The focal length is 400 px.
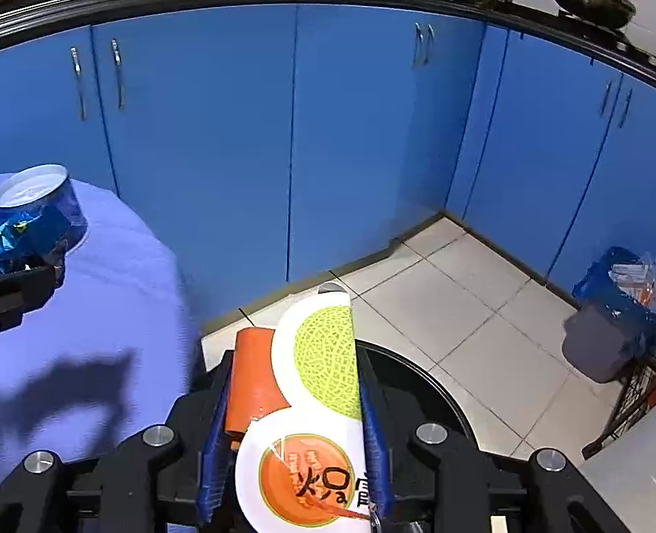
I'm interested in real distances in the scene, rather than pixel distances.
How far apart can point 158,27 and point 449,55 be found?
782 mm

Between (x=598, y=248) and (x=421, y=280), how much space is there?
0.565 metres

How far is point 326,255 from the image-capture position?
108.5 centimetres

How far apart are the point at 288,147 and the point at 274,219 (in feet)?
0.559

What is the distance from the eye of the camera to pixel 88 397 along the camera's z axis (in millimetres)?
181

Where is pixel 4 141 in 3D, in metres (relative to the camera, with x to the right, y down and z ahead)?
(-0.459, -0.180, 0.418)

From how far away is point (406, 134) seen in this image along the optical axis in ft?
3.340

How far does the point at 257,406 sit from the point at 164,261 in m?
0.214

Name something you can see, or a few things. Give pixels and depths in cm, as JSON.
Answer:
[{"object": "open black trash bin", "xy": [432, 389], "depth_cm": 29.1}]

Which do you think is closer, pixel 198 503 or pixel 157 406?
pixel 198 503

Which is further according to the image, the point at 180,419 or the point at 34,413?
the point at 34,413

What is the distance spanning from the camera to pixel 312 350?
0.100 m

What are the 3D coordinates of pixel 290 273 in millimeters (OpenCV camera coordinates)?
(-96, 19, 1037)

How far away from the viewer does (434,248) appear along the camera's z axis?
4.330 feet

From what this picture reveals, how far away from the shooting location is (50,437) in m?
0.157

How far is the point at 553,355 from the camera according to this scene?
39.17 inches

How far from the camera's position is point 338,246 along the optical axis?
3.596 ft

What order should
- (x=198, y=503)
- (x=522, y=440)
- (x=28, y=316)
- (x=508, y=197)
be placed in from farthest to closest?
(x=508, y=197) → (x=522, y=440) → (x=28, y=316) → (x=198, y=503)
